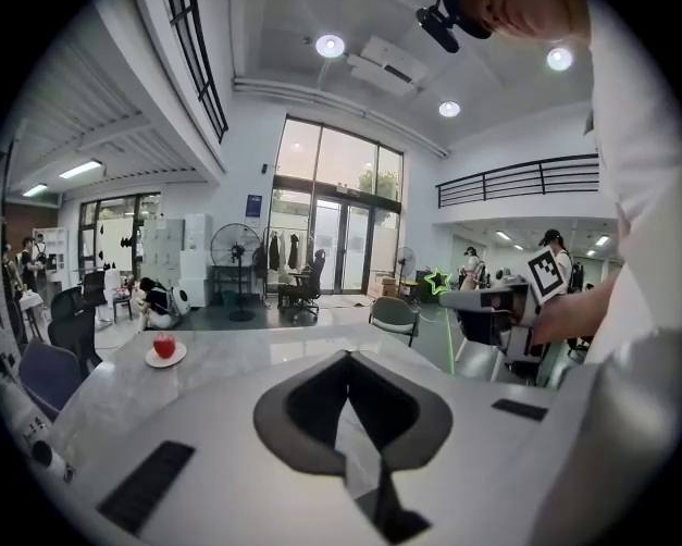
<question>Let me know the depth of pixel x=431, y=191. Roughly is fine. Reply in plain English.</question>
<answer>About 4.5m.</answer>
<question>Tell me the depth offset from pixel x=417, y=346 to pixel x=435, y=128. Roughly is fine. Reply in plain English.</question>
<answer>By about 1.6m.</answer>
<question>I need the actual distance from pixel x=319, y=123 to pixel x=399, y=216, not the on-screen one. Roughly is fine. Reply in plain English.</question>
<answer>Best guess: 3.4m.</answer>
